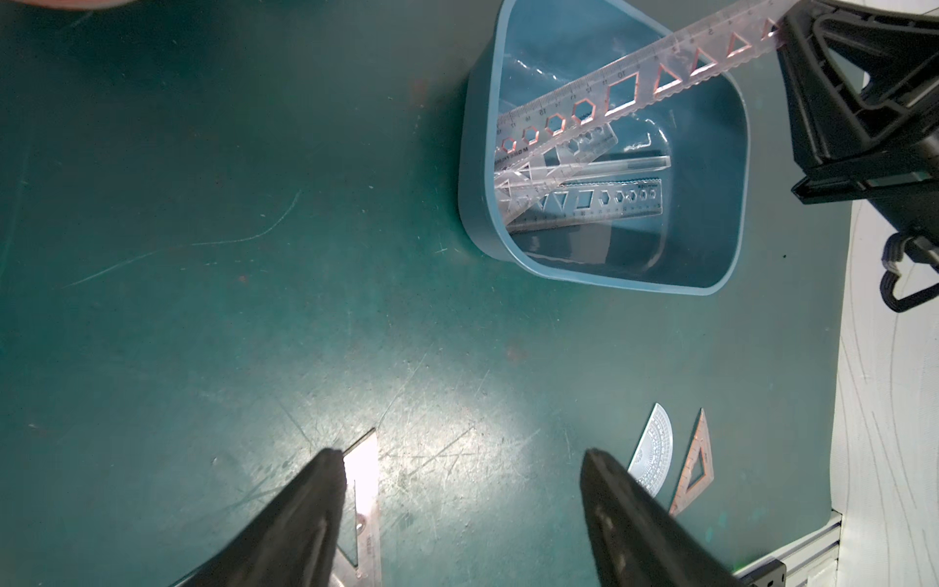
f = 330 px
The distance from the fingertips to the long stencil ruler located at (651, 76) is 8.5 in.
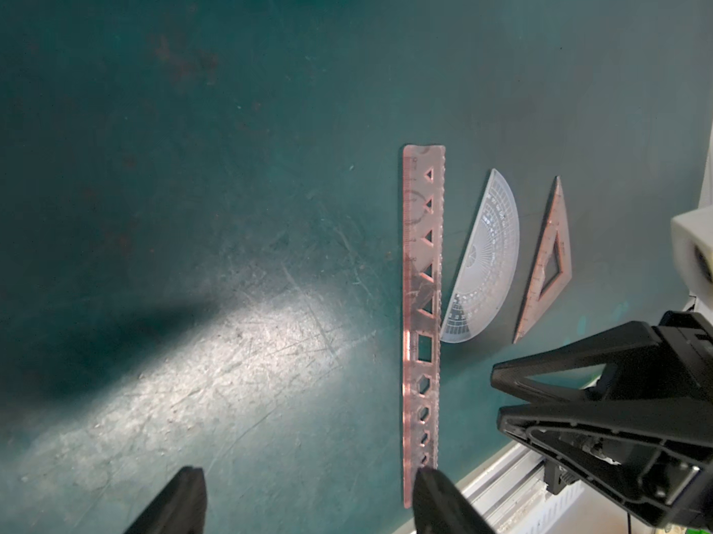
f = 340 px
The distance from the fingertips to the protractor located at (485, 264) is 7.3 in.
